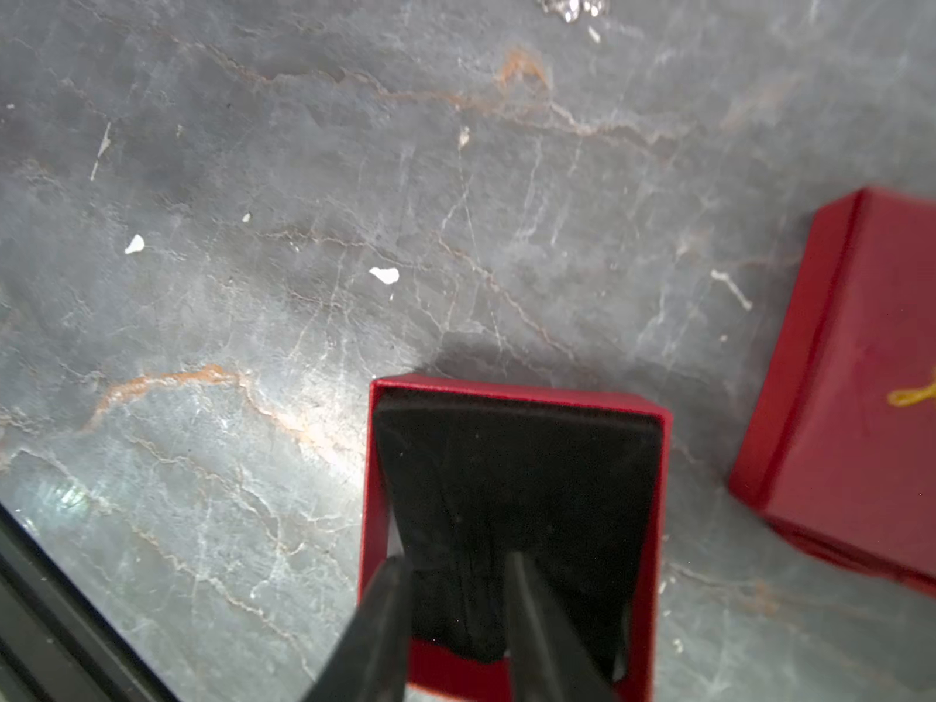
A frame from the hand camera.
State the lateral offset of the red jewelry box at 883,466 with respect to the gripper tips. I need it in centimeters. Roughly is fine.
The left-right offset of the red jewelry box at 883,466 with respect to the end effector is 11 cm to the right.
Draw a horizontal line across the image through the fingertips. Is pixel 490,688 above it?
No.
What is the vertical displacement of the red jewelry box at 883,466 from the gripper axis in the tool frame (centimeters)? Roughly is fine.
In the gripper frame, the vertical correction needed to align with the red jewelry box at 883,466 is 2 cm up.
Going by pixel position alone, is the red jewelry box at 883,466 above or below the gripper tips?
In the camera image, the red jewelry box at 883,466 is above the gripper tips.
